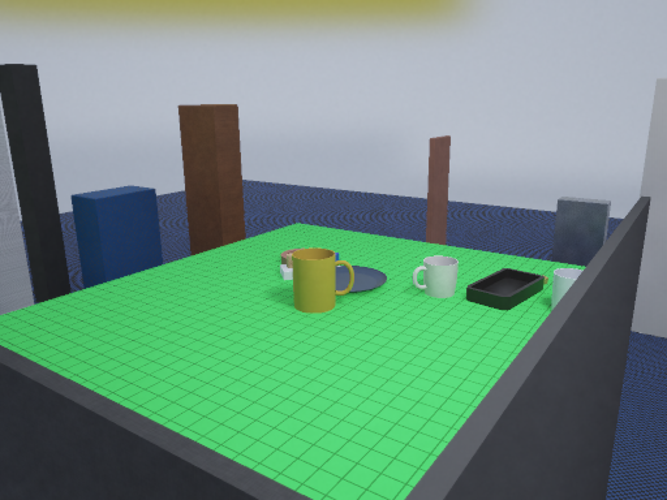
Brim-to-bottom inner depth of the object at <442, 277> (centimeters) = 7 centimetres
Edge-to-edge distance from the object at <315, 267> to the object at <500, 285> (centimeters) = 25 centimetres
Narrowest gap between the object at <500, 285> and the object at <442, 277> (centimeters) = 3 centimetres
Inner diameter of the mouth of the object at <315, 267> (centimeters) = 9 centimetres
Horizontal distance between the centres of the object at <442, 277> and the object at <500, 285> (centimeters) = 15 centimetres
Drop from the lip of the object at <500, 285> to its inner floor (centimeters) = 2 centimetres
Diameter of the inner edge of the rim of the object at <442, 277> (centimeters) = 7 centimetres
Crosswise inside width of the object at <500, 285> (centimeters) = 8 centimetres
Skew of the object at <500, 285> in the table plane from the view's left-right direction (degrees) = 46°
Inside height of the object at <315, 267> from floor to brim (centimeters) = 11 centimetres
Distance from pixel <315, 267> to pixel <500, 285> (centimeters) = 45 centimetres
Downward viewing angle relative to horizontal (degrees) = 16°
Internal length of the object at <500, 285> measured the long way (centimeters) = 17 centimetres
